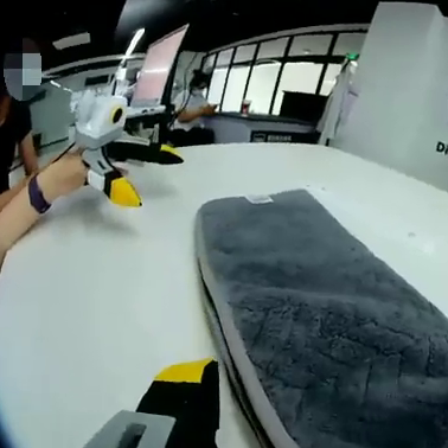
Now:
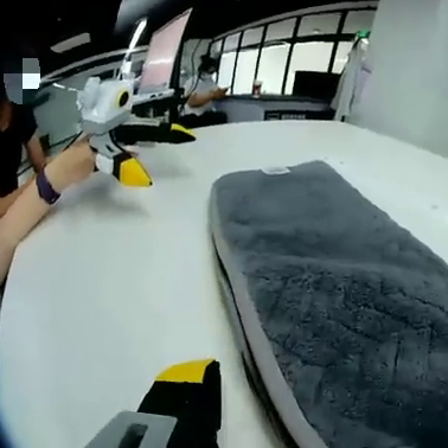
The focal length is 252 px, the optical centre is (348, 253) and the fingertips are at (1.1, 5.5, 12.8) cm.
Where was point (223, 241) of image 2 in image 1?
[208, 268]
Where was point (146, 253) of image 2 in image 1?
[135, 272]
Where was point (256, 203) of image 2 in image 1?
[240, 231]
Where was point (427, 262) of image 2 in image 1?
[401, 293]
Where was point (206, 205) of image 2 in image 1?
[192, 227]
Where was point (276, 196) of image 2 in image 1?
[259, 225]
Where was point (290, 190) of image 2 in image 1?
[273, 220]
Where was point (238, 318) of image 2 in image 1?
[224, 344]
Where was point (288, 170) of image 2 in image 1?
[271, 199]
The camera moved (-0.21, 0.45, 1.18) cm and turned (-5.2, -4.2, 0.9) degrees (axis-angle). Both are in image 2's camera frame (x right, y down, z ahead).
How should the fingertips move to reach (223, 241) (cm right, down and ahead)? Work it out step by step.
Match in image 1: (208, 268)
Lens distortion: too large to triangulate
Depth ≈ 17.2 cm
Right of the camera ≈ -9.4 cm
Down from the camera ≈ -0.9 cm
Offset = (right, down, depth) − fingertips = (-9.4, -0.9, 17.2) − (1.1, 5.5, 12.8) = (-10.5, -6.4, 4.4) cm
Is that point where the fingertips would close? no
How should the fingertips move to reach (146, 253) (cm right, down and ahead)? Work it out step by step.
Match in image 1: (135, 272)
Lens distortion: too large to triangulate
Depth ≈ 17.4 cm
Right of the camera ≈ -18.4 cm
Down from the camera ≈ 0.0 cm
Offset = (right, down, depth) − fingertips = (-18.4, 0.0, 17.4) − (1.1, 5.5, 12.8) = (-19.5, -5.5, 4.6) cm
Is that point where the fingertips would close? no
